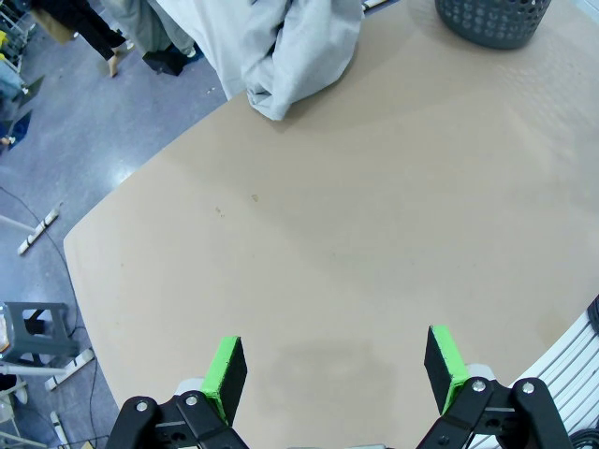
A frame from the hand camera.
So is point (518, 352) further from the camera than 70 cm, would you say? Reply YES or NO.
NO

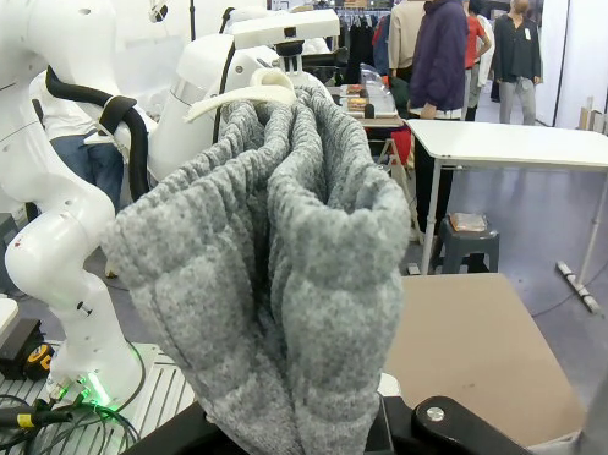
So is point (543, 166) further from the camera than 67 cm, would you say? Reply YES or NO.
YES

